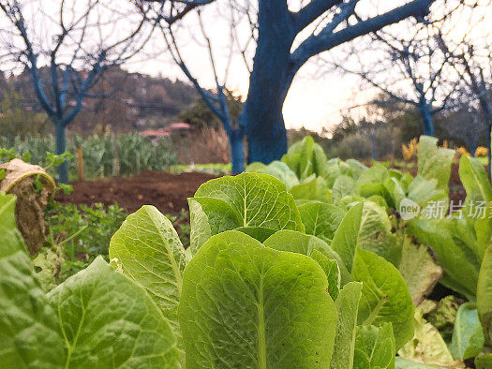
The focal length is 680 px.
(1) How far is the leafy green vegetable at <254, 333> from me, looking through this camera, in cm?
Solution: 73.7 centimeters
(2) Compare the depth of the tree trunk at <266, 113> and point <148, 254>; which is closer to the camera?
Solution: point <148, 254>
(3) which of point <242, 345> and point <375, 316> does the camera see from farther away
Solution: point <375, 316>
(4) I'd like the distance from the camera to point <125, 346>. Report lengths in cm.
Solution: 66.4 centimeters
